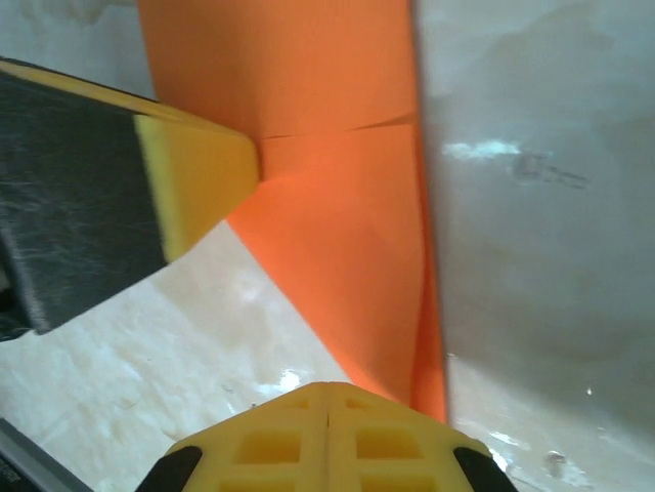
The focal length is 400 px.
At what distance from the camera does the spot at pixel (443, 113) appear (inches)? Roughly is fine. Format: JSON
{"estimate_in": 4}
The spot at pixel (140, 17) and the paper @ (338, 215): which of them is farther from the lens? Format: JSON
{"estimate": "spot at pixel (140, 17)"}
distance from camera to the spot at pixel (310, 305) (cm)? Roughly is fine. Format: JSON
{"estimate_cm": 13}
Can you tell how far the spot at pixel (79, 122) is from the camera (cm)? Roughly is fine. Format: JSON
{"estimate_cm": 8}
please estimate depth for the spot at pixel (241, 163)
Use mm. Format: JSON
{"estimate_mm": 112}
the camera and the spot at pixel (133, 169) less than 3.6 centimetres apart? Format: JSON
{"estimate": false}
